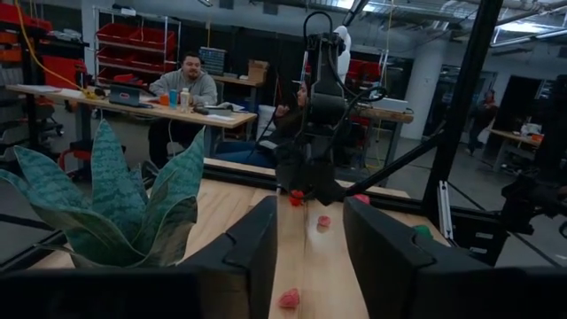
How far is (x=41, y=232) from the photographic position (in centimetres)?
187.1

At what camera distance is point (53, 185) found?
0.845 ft

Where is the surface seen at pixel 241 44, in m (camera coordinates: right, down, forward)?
(-0.761, -2.030, 4.941)

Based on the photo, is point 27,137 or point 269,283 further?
point 27,137

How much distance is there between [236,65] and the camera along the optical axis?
16.378 ft

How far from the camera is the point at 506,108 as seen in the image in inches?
190.51

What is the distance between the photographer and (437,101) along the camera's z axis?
16.215 feet

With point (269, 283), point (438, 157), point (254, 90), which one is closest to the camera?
point (269, 283)

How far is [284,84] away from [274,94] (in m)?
0.26

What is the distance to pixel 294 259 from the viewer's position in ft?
1.68

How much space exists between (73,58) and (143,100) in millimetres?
987

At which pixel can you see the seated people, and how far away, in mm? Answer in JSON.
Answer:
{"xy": [184, 81], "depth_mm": 2963}

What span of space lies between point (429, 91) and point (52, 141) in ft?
17.85

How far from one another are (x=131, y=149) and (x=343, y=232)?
10.872ft

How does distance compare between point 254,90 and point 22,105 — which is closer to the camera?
point 22,105

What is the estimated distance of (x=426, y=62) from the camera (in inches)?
192.21

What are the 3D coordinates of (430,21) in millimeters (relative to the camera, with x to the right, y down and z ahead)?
(2449, -2379, 4808)

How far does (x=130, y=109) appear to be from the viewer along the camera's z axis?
7.135ft
